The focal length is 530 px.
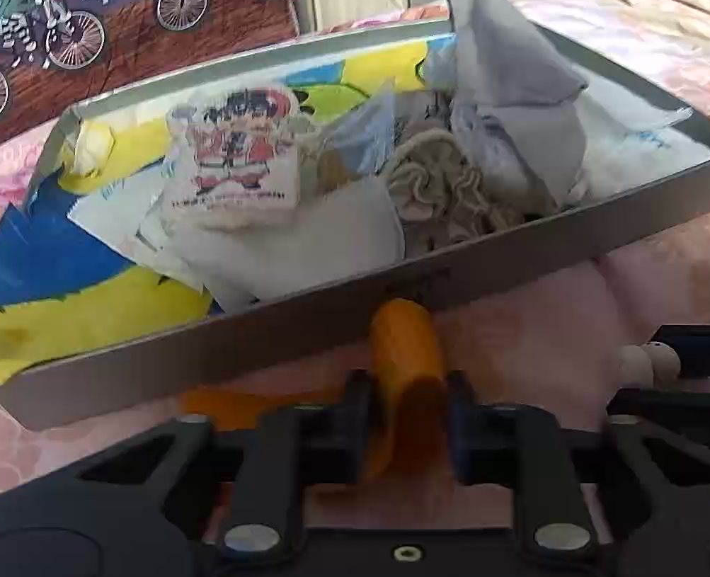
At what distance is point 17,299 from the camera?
0.194 m

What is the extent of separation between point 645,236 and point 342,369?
0.479 feet

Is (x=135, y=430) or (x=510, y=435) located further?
(x=135, y=430)

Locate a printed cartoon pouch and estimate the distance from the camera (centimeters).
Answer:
(241, 153), 21.0 centimeters

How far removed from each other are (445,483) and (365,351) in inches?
2.29

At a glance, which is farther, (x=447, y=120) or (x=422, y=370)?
(x=447, y=120)

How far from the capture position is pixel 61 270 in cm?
22.8

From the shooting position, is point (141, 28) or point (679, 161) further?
point (141, 28)

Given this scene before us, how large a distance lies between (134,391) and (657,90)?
30.7 cm

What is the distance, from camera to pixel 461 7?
0.230 metres

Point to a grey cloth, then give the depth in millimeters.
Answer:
(514,74), 206 millimeters

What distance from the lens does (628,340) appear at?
17.5cm

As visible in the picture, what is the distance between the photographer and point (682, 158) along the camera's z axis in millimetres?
206

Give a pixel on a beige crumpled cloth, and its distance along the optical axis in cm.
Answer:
(443,187), 19.7 cm

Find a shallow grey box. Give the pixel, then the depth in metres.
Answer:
(330, 313), 0.179 metres

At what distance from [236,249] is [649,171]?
17.3cm

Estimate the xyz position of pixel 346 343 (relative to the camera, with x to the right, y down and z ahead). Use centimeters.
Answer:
(-0.3, 2.0, 19.2)

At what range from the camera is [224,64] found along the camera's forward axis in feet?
1.182

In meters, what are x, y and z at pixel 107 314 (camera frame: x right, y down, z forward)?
(-0.105, 0.012, 0.208)

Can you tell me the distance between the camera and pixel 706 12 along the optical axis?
0.473m

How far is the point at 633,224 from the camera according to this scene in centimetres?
20.3
